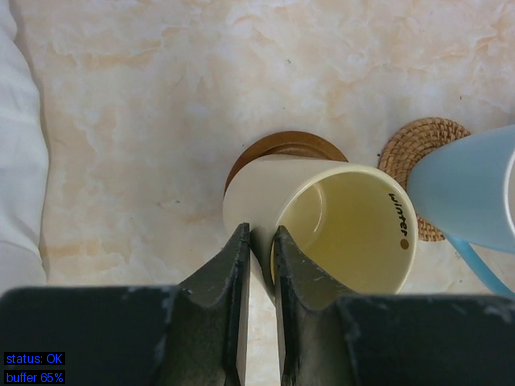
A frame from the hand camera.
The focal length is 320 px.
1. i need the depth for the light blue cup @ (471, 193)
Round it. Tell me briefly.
The light blue cup @ (471, 193) sits about 0.19 m away.
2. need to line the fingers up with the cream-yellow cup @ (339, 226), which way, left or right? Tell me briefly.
Pretty sure it's right.
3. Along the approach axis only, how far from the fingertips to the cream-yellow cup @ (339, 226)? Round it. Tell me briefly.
0.04 m more.
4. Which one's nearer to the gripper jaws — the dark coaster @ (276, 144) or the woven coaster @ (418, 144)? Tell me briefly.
The dark coaster — that one's closer.
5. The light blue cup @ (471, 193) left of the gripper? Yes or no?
no
